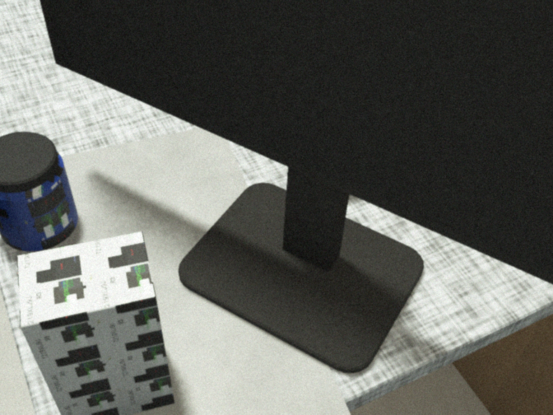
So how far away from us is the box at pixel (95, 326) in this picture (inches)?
18.9 in.
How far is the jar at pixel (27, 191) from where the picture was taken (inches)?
25.4 in.
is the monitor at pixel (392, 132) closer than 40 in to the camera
Yes.
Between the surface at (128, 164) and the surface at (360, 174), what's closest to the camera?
The surface at (360, 174).
